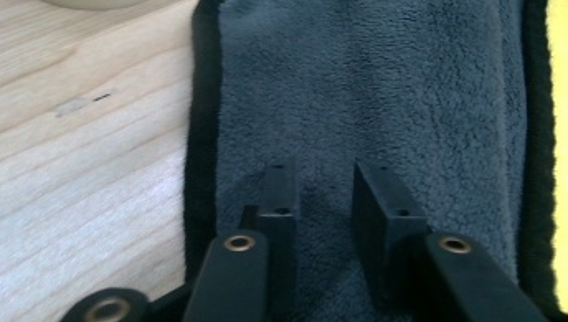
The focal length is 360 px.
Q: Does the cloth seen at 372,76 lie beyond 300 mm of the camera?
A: No.
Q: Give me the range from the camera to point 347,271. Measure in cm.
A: Approximately 9.1 cm.
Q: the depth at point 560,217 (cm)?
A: Approximately 12.9 cm.
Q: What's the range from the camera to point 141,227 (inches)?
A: Approximately 4.1 in.
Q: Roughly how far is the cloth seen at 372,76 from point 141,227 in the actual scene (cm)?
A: Approximately 8.8 cm.
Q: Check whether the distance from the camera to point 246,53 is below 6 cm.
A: No.
